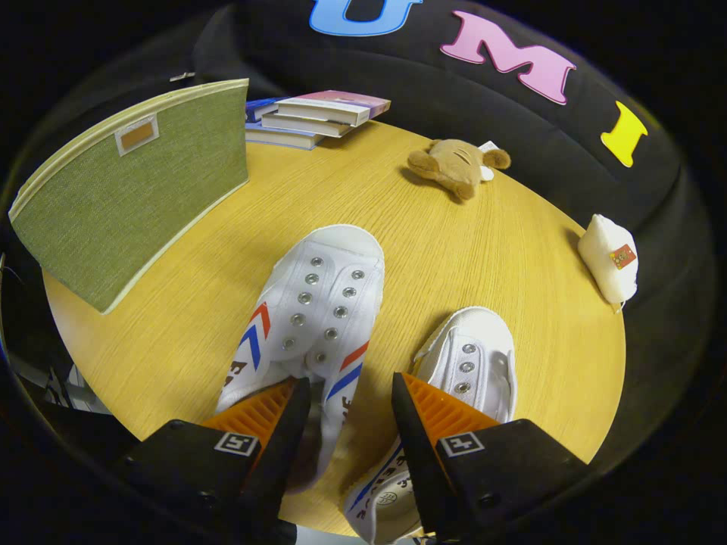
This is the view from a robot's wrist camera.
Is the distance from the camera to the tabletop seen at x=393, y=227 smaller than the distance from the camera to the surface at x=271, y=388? No
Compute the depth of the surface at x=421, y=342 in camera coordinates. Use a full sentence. The camera is separated from the surface at x=421, y=342 by 0.207 metres.
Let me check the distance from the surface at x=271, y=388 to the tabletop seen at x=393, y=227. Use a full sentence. The real-world distance between the surface at x=271, y=388 and the tabletop seen at x=393, y=227 is approximately 0.242 metres.
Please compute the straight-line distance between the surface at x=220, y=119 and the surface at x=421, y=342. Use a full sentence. The real-world distance between the surface at x=220, y=119 and the surface at x=421, y=342 is approximately 0.326 metres.
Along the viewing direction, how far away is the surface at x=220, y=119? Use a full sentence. The distance between the lens and the surface at x=220, y=119 is 0.179 metres.
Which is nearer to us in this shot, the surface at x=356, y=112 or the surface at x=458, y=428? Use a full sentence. When the surface at x=356, y=112 and the surface at x=458, y=428 are compared by distance to the camera, the closer is the surface at x=458, y=428.
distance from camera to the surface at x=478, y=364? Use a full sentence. The camera is separated from the surface at x=478, y=364 by 0.138 metres.
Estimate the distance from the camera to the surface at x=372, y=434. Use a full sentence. The depth of the surface at x=372, y=434 is 0.152 metres.
